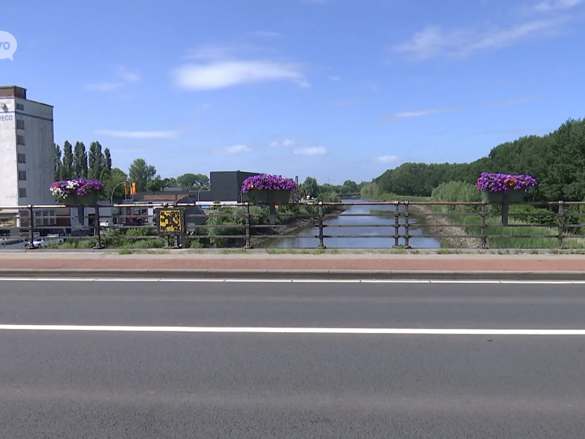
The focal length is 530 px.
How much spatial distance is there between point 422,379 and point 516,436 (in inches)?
47.5

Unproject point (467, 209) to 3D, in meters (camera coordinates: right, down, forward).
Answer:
(14.41, -0.78, 43.29)

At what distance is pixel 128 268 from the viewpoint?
11568 mm

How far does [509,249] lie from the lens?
13207 millimetres

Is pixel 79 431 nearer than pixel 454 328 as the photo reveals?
Yes

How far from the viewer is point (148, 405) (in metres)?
4.37

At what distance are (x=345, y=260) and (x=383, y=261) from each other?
0.85 meters

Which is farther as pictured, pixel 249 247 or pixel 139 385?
pixel 249 247

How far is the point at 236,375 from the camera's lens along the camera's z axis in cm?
499

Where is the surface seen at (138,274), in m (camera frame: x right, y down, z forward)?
(-3.21, 1.14, 11.35)

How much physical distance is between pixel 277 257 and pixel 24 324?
6278 millimetres

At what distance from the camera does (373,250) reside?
1354 cm

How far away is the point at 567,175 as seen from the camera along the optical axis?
190 ft

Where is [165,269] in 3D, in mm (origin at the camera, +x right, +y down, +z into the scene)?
(-2657, 1050, 11338)

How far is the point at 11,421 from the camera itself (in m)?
4.12

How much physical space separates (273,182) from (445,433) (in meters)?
11.2

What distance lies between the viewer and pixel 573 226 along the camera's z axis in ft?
41.4

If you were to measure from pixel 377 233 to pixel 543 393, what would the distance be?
116 feet

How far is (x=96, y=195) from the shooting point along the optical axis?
51.5 feet

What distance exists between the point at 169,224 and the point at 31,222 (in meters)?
3.89

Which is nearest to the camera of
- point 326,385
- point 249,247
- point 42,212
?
point 326,385

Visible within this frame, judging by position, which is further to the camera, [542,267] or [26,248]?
[26,248]

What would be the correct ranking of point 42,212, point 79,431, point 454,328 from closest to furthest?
point 79,431 → point 454,328 → point 42,212
